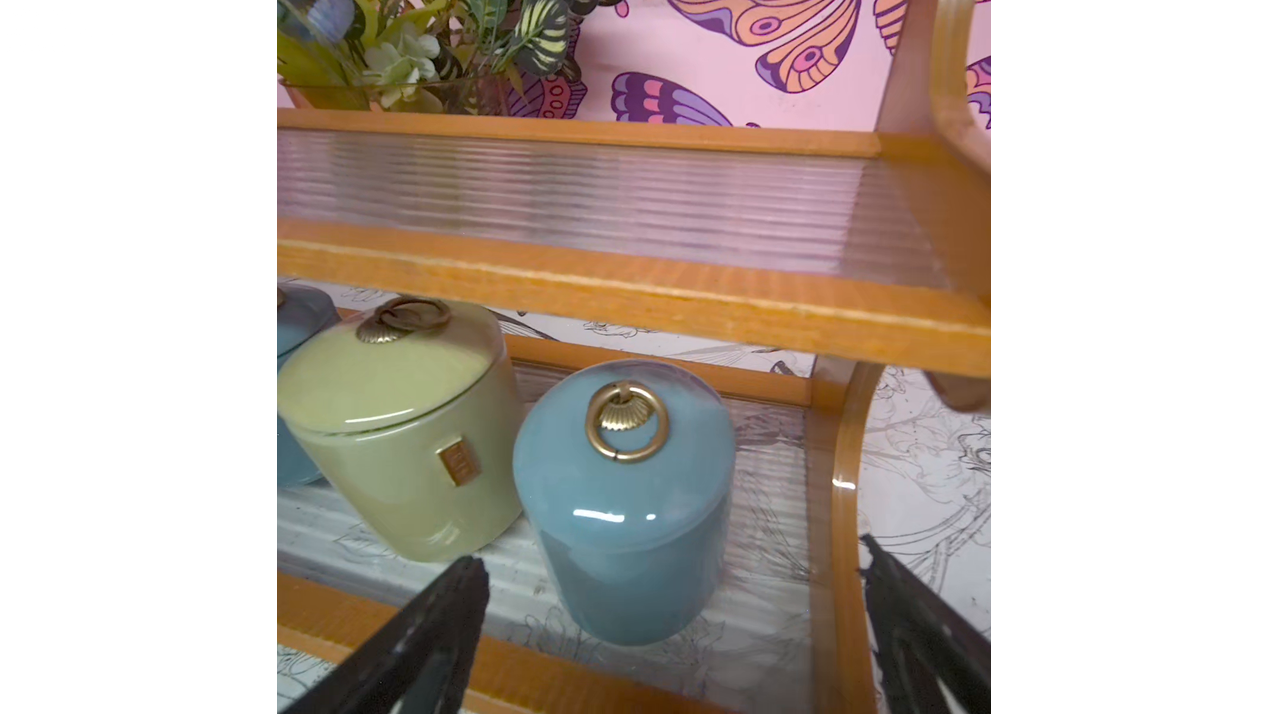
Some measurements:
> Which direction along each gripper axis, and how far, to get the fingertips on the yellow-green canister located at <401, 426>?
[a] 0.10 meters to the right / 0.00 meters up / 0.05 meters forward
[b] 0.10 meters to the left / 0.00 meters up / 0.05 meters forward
[b] 0.10 meters to the left / 0.00 meters up / 0.05 meters forward
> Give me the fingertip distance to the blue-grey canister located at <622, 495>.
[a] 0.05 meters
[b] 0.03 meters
[b] 0.03 meters
